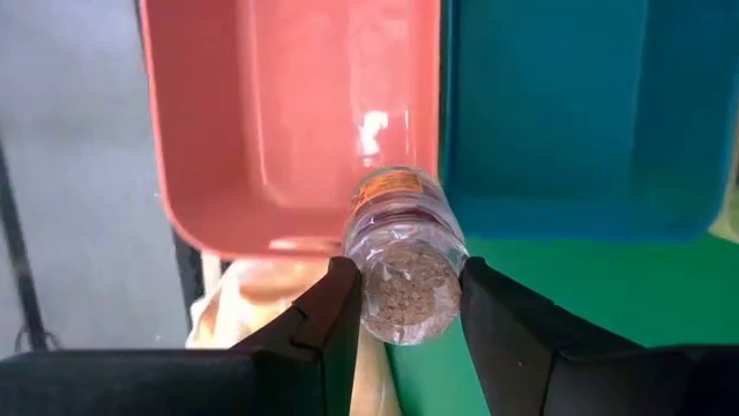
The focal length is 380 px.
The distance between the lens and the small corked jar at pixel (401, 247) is 96 mm.
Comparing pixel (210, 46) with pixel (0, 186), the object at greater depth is pixel (0, 186).
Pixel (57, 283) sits 1180 mm from the camera.
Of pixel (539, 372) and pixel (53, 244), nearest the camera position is pixel (539, 372).
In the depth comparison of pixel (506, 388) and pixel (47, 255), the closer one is pixel (506, 388).
